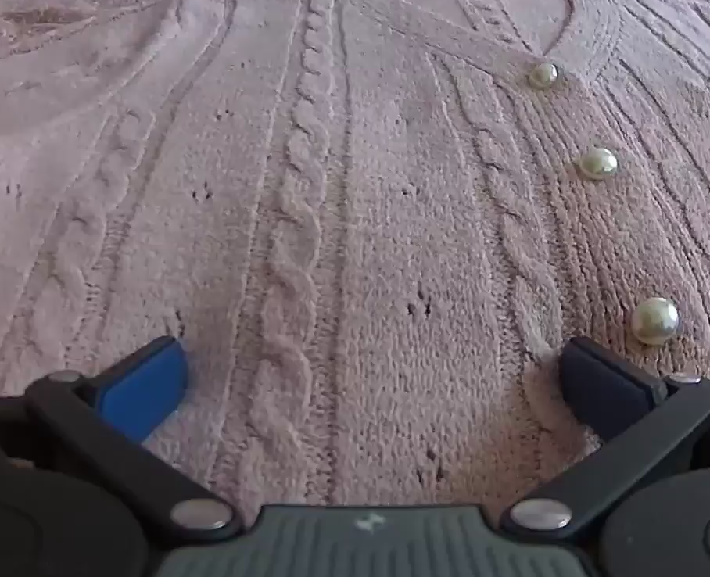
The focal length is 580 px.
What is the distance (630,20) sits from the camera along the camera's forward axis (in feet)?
0.990

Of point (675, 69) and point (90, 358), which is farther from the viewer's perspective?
point (675, 69)

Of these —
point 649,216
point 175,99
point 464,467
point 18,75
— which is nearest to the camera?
point 464,467

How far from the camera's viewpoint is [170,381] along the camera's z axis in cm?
12.9

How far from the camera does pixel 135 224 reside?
177mm

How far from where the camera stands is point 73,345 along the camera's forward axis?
0.477 feet

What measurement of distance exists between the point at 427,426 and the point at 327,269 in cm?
5.6

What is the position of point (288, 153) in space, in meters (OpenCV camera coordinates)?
(-0.024, -0.048, 0.203)

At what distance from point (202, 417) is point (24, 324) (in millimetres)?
63

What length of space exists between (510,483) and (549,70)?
188 millimetres

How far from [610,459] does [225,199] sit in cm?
14.7

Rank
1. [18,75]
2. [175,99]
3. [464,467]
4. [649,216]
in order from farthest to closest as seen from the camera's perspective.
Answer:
[18,75], [175,99], [649,216], [464,467]

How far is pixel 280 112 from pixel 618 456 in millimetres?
190

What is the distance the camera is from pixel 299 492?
0.395ft

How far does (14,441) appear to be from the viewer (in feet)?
0.277

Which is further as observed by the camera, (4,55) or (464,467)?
(4,55)

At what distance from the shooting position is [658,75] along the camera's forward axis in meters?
0.251

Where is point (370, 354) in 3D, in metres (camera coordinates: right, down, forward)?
(0.004, 0.017, 0.145)

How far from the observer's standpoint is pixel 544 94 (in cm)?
23.1

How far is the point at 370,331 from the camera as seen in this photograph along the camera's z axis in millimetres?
150

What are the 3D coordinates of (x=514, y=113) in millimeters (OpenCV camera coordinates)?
(65, -70, 223)

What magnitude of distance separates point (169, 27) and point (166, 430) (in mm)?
245

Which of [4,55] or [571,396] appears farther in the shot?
[4,55]
